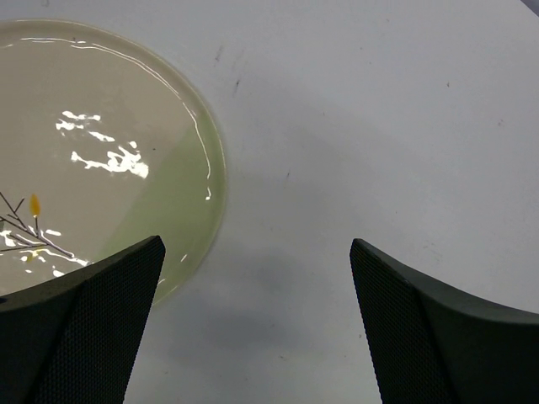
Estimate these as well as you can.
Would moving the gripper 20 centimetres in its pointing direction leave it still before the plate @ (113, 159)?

no

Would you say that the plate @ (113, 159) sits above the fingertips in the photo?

Yes.

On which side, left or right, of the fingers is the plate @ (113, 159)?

Left, no doubt.

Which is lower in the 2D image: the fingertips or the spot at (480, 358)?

The spot at (480, 358) is lower in the 2D image.

